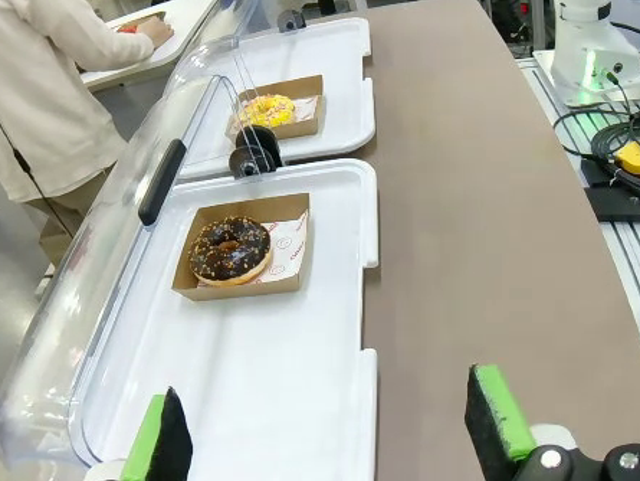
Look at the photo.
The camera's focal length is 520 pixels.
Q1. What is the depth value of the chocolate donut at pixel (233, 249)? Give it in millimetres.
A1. That's 557 mm.

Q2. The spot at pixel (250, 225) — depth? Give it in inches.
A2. The camera is 22.8 in from the spot at pixel (250, 225).

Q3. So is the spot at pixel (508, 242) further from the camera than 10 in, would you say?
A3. yes

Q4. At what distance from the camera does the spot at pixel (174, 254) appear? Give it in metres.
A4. Approximately 0.608 m.

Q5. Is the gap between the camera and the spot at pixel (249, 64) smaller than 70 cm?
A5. no

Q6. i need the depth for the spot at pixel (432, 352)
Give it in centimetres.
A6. Around 45.4 cm.

